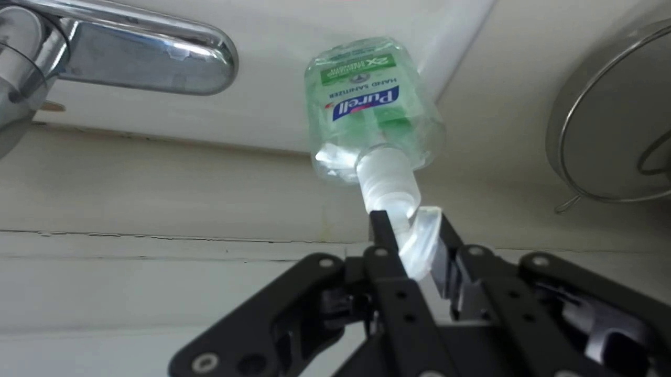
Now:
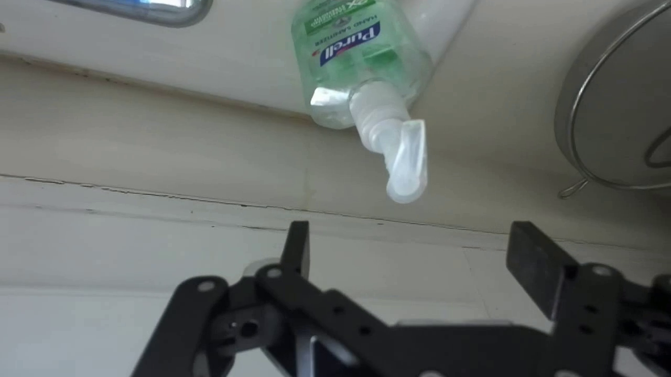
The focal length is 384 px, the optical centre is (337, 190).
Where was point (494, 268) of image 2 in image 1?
hidden
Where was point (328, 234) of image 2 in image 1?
hidden
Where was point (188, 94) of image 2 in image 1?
[217, 145]
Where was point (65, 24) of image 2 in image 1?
[113, 100]
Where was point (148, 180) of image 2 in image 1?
[188, 227]
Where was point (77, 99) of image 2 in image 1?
[125, 160]
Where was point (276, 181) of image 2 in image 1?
[298, 218]
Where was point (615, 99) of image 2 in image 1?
[602, 120]
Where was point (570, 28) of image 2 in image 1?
[553, 65]
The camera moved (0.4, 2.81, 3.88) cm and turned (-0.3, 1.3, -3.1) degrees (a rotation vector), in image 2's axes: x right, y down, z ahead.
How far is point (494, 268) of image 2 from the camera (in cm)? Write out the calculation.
Same point in image 1: hidden, so can't triangulate
Depth by eye ≈ 37.0 cm
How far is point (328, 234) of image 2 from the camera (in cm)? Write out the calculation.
Same point in image 1: hidden, so can't triangulate
Depth by eye ≈ 31.8 cm
